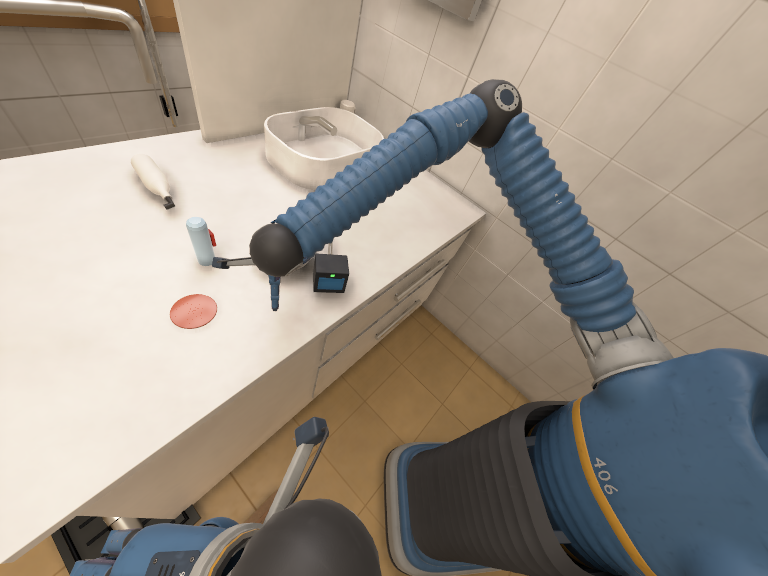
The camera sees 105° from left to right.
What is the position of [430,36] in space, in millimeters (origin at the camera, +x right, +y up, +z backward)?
(182, 987, -1162)

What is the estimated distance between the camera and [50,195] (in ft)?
2.690

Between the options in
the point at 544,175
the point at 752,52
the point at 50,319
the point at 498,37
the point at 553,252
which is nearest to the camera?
the point at 544,175

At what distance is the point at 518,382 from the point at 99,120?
8.751 feet

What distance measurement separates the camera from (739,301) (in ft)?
3.086

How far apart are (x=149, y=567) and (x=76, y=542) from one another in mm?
1265

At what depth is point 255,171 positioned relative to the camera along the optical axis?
43.80 inches

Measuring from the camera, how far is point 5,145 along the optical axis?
1355 mm

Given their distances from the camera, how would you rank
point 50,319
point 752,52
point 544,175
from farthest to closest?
point 752,52 → point 50,319 → point 544,175

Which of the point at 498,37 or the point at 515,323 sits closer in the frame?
the point at 498,37

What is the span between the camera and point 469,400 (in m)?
1.638

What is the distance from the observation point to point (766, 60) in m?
0.709

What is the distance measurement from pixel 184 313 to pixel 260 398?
0.325m

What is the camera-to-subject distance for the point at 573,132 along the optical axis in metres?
1.013

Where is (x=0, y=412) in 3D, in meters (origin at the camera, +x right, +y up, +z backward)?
(-0.679, -0.220, -0.524)

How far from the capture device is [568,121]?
3.305 ft

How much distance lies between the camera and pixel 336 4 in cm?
115.0

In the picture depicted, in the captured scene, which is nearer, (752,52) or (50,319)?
(50,319)

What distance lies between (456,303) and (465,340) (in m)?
0.268

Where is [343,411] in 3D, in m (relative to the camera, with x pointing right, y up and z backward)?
(-0.196, -0.597, -1.432)

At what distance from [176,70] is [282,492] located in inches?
87.04

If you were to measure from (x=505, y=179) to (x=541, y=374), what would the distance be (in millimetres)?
1360

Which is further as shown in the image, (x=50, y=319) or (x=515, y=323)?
(x=515, y=323)
